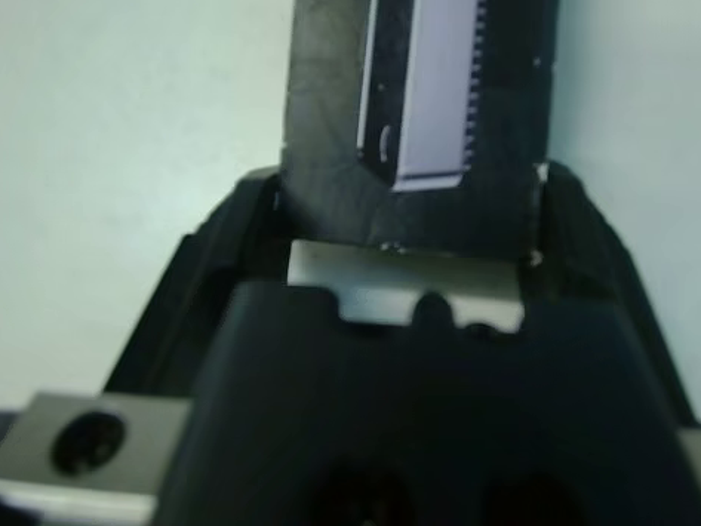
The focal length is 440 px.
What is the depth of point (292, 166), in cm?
9.6
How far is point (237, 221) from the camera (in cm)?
8.3
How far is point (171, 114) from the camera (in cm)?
12.7
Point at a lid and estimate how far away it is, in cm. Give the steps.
Position in the image: (420, 31)
Endpoints: (294, 38), (552, 59)
Size in pixels = √((552 - 294)² + (59 - 38)²) = 259 px
Real size ≈ 5.6 cm
Distance from the camera = focal length · real size / size in pixels = 440 · 5.6 / 259 = 9.5 cm
